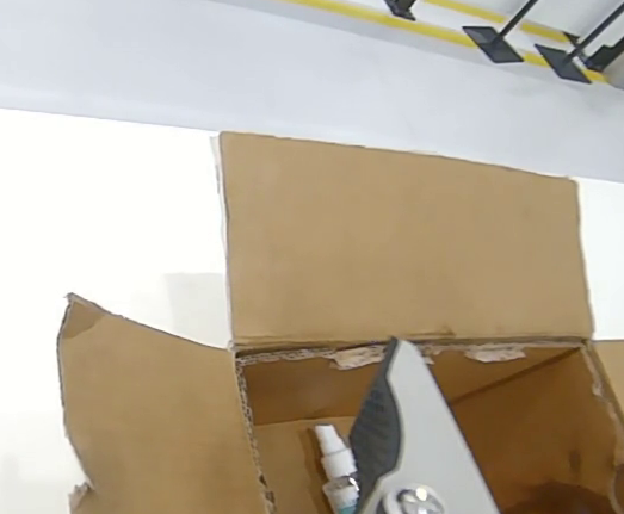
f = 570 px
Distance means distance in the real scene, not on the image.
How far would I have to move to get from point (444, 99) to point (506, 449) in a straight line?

2.500 m

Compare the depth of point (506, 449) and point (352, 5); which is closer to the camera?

point (506, 449)

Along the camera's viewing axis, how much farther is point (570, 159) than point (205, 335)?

2.646 m

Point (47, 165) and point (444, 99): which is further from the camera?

point (444, 99)

